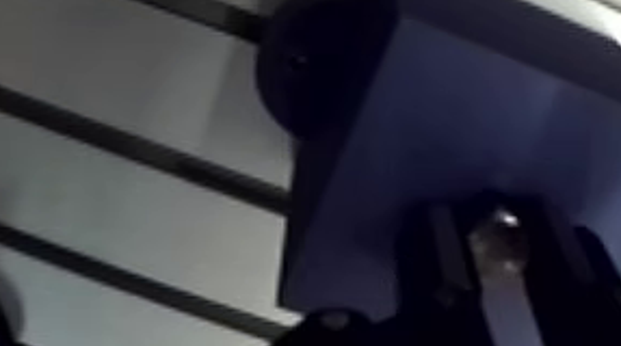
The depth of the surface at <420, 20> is 0.164 m.
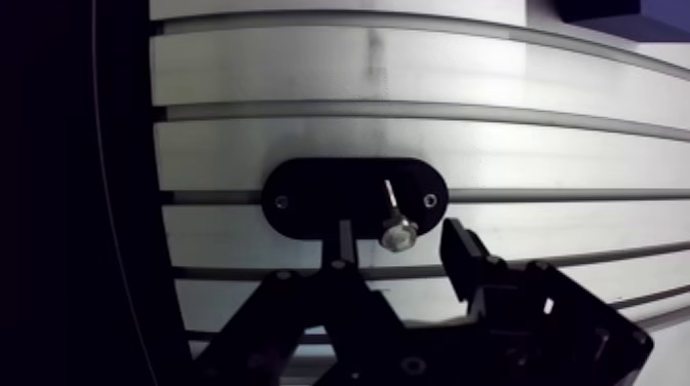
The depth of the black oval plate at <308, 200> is 0.211 m.
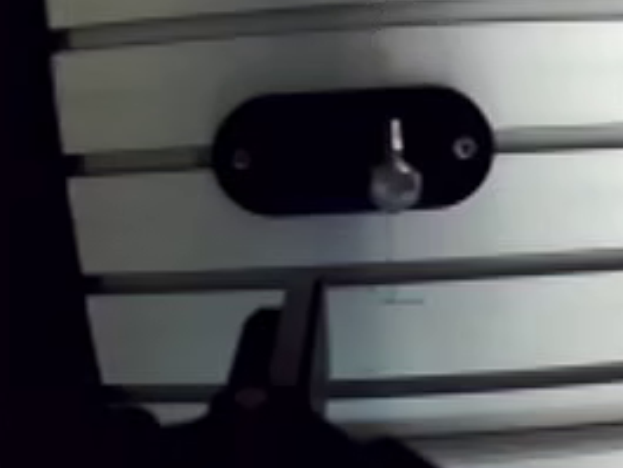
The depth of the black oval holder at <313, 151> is 0.326 m.
